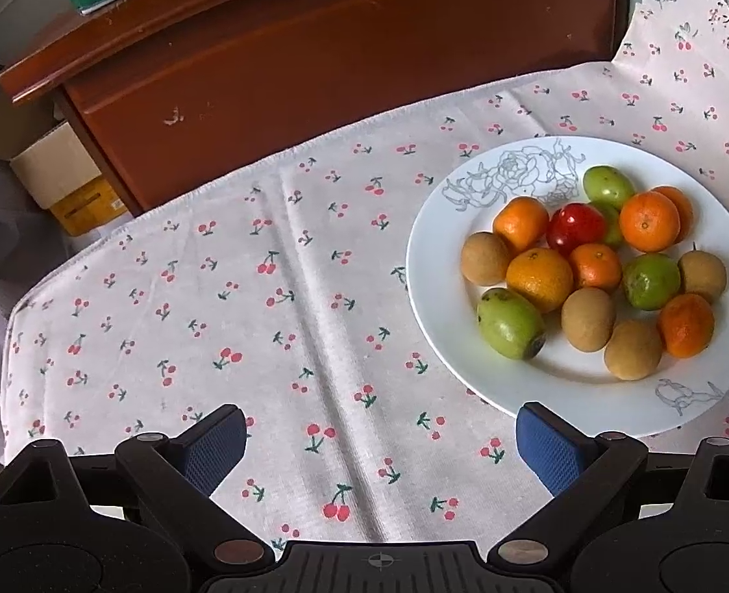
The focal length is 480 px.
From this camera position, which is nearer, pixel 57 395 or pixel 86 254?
pixel 57 395

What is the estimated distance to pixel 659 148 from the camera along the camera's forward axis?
0.295 metres

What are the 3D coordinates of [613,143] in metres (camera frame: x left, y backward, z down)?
(-0.168, -0.285, -0.103)

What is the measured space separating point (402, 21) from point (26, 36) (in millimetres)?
607

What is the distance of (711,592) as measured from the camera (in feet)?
0.137

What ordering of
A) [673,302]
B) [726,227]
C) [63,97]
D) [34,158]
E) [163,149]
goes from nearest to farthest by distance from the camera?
[673,302]
[726,227]
[63,97]
[163,149]
[34,158]

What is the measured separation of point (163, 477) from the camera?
8.0cm

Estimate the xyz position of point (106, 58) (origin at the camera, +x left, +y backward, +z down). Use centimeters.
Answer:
(16.9, -25.4, -15.3)

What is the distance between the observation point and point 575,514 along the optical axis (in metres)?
0.067

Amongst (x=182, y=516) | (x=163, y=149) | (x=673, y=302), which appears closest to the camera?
(x=182, y=516)

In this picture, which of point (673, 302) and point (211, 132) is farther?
point (211, 132)

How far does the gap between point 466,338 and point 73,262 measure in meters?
0.318

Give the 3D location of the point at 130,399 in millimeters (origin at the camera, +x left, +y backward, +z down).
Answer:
(144, -269, 63)

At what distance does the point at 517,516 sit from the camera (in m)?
0.190

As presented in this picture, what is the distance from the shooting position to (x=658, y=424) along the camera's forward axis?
0.599ft

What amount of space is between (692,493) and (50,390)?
0.354 meters

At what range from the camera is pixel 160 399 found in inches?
10.40

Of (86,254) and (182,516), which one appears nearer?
(182,516)

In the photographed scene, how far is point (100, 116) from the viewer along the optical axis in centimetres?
28.6

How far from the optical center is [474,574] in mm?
55

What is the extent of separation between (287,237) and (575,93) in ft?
0.837

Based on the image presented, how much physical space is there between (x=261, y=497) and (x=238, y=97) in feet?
0.850

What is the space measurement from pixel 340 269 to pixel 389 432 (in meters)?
0.105
